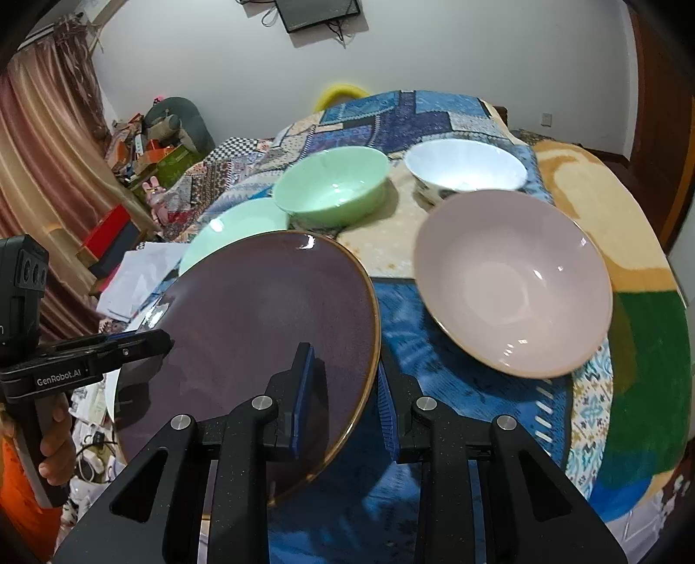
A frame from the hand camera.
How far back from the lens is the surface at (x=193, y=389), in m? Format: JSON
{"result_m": 0.140}

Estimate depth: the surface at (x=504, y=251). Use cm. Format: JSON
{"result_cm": 19.1}

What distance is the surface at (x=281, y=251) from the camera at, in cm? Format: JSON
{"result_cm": 17.2}

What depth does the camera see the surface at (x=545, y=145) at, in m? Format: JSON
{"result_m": 0.257}

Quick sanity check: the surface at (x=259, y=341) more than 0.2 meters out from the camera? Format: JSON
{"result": false}

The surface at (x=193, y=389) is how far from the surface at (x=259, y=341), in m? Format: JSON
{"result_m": 0.055}

